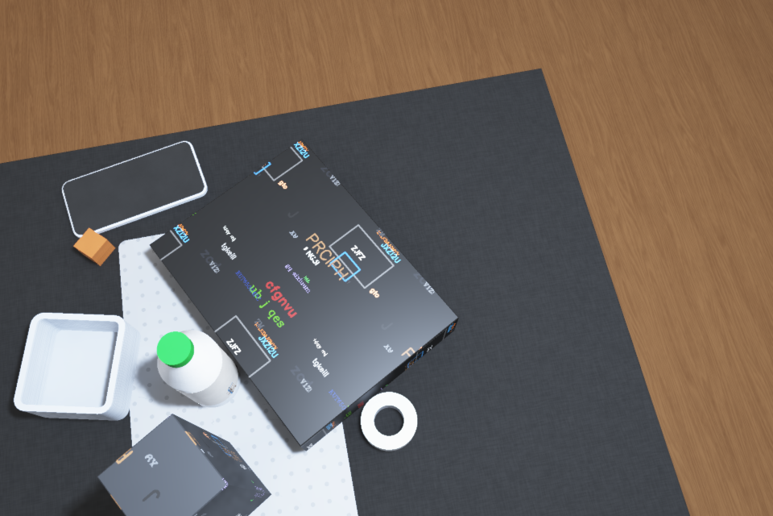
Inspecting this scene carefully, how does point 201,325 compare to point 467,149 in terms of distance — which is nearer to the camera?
point 201,325

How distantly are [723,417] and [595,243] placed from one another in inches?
42.35

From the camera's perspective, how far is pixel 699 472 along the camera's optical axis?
162.4 cm

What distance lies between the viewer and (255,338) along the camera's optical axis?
73.0cm

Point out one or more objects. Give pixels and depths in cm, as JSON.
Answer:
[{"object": "bottle", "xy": [197, 368], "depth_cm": 64.5}, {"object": "cube", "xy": [94, 247], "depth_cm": 79.7}]

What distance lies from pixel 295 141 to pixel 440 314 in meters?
0.296

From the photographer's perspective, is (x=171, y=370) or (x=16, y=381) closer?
(x=171, y=370)

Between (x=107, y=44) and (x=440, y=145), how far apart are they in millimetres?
1515

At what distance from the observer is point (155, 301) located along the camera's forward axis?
0.801 m

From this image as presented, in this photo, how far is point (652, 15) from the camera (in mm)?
2066

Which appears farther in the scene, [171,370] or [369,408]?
[369,408]

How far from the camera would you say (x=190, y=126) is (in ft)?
6.342

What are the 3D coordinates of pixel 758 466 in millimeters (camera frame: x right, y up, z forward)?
(856, -479, 1629)

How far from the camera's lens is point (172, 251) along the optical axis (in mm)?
763

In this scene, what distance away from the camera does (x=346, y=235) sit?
2.526ft

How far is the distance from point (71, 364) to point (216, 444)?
9.49 inches

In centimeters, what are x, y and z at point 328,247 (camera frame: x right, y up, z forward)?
(-6.3, 1.2, 76.5)

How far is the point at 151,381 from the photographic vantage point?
77.0 centimetres
